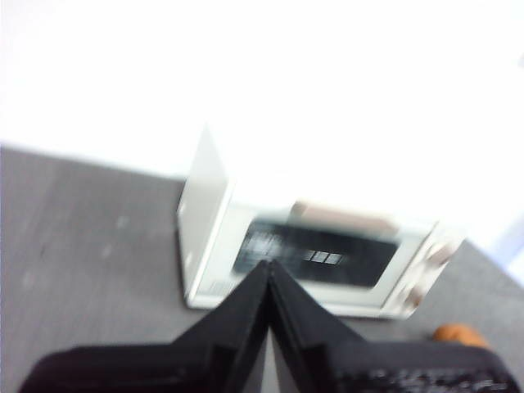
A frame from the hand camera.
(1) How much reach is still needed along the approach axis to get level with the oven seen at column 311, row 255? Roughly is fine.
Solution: 31 cm
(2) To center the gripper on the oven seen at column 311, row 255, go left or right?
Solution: right
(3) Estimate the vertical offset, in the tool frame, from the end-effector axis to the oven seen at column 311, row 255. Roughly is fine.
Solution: down 16 cm
